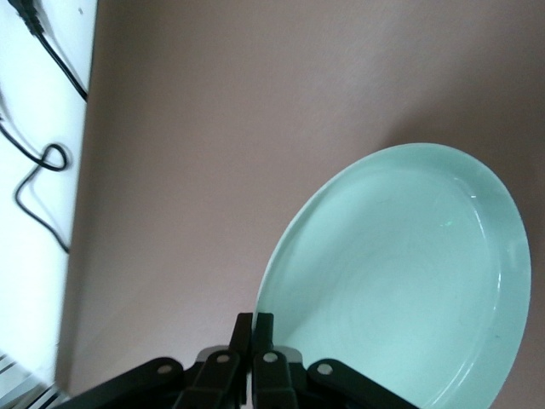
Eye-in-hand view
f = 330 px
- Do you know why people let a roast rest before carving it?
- Resting helps the meat hold on to its juices, so less runs out when it's sliced.
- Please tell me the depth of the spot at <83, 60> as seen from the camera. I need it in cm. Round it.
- approximately 33 cm
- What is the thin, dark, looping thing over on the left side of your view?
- That's a black cable.
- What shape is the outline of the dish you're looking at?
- It has a rounded, oval-looking outline from this angle.
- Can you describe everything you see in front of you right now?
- I see a shiny pale mint-green plate against a plain brownish surface, with my black gripper reaching in from the bottom edge. On the left, a black cable curls across a bright white area.
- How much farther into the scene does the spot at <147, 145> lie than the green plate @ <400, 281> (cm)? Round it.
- approximately 16 cm
